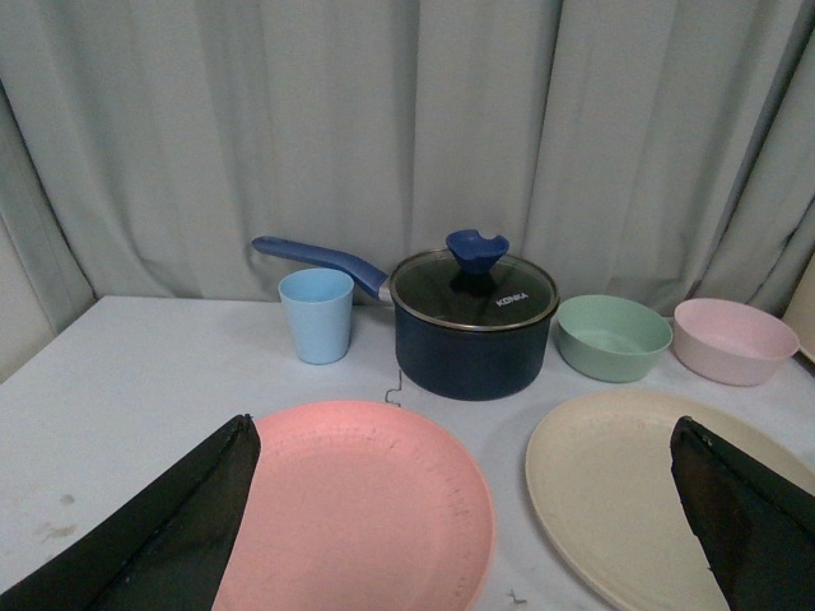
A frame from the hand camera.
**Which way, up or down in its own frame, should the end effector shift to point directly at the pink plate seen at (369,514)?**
Down

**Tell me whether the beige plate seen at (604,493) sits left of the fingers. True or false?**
False

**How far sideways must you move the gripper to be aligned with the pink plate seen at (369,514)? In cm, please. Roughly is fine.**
Left: 4cm

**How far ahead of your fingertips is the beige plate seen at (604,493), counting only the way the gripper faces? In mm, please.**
~196mm

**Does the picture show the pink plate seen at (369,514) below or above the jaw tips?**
Below

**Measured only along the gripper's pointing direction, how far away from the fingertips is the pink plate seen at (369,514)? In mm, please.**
~180mm

